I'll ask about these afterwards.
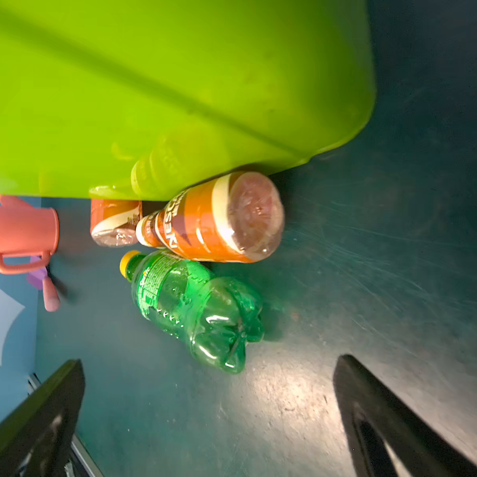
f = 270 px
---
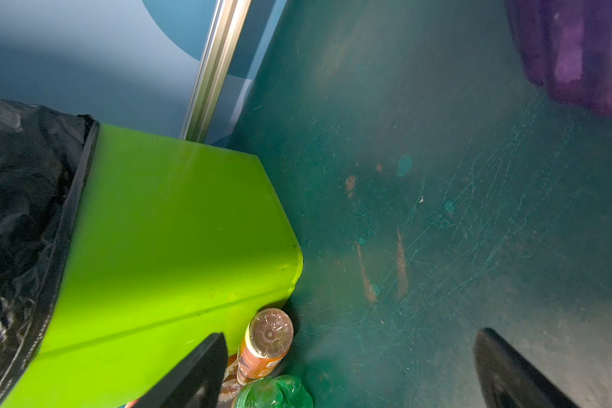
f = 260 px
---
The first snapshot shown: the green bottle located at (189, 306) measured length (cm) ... 12
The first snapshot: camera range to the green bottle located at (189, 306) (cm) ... 19
